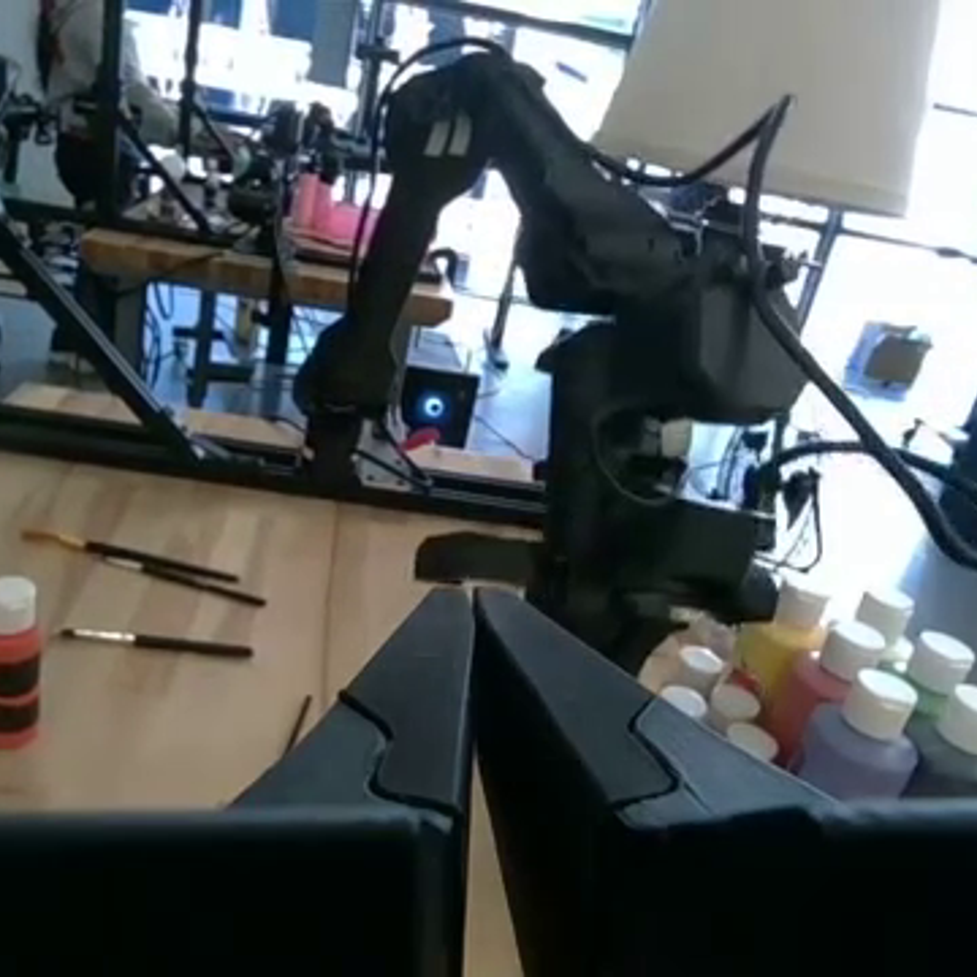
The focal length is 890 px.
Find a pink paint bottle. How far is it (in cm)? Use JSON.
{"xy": [820, 679], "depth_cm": 46.1}
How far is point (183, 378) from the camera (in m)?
2.703
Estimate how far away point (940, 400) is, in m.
4.389
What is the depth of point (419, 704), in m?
0.074
